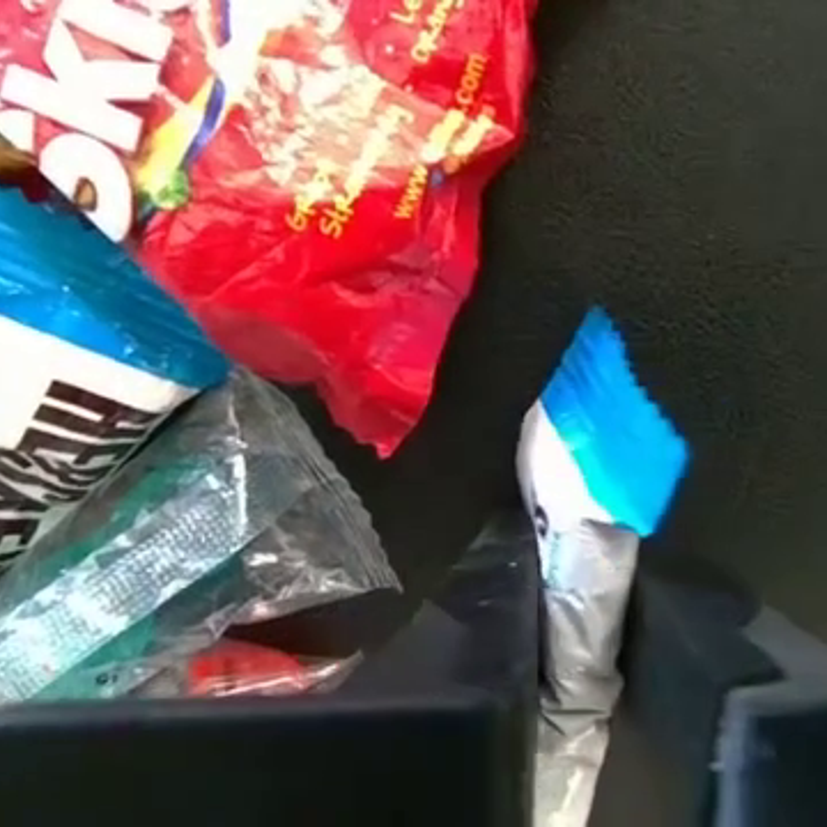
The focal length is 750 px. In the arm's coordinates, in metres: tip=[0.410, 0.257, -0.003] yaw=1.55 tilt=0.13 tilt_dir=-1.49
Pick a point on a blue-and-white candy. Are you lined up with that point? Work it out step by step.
Blue-and-white candy: at (584, 540)
Spot straight below the gripper: (587, 539)
Error right in the picture: about 0.000 m
Error up in the picture: about 0.013 m
Picture right, in the arm's axes = (cos(yaw), sin(yaw)) = (cos(1.55), sin(1.55)) = (0.021, 1.000)
Picture up, in the arm's axes = (-sin(yaw), cos(yaw)) = (-1.000, 0.021)
Move = error right * picture right + error up * picture up = 0.000 * (0.021, 1.000) + 0.013 * (-1.000, 0.021) = (-0.013, 0.000) m
Goal = tip + move = (0.410, 0.257) + (-0.013, 0.000) = (0.397, 0.257) m
Length of the move = sqrt((-0.013)^2 + 0.000^2) = 0.013 m
Lined up (within 0.02 m)? 0.013 < 0.02, so yes
